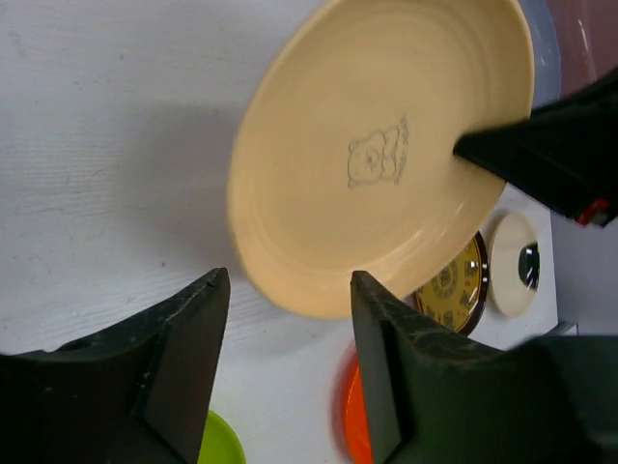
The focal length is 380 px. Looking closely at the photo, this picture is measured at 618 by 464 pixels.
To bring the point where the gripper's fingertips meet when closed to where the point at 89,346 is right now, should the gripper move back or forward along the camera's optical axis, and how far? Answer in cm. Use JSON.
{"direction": "back", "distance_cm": 7.6}

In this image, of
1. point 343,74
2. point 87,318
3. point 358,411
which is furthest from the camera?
point 358,411

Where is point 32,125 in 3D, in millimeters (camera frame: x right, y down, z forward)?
(-154, -63, 214)

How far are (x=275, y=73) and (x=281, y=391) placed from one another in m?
0.256

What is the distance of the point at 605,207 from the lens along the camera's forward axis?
224mm

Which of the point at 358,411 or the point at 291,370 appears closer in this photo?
the point at 291,370

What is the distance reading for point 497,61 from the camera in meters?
0.212

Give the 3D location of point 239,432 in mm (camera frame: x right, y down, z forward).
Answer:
(-48, 152, 292)

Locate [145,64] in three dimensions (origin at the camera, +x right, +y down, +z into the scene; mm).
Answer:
(-105, -115, 252)

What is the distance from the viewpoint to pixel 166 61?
0.260 m

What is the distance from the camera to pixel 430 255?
0.882 feet

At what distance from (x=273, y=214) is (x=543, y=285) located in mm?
618

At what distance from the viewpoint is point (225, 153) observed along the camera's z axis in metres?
0.287

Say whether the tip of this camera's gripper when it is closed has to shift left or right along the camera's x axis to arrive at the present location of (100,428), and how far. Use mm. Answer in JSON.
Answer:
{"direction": "left", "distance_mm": 28}

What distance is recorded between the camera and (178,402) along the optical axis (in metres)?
0.094

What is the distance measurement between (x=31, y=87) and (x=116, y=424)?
0.740 ft

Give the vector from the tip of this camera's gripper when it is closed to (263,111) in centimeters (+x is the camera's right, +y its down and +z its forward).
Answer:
(-1.1, -6.8, 0.7)

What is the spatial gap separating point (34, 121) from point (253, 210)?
0.145 meters

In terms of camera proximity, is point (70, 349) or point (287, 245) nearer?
point (70, 349)

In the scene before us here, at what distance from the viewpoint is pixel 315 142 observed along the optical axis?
0.191 m

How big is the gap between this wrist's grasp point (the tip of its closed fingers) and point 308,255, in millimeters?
70

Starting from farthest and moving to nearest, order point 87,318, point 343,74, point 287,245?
point 87,318 > point 287,245 > point 343,74

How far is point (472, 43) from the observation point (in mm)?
203

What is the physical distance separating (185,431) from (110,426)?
0.132 feet

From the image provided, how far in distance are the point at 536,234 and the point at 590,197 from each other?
0.447 m

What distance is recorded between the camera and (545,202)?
0.239 metres

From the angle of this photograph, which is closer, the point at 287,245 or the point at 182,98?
the point at 287,245
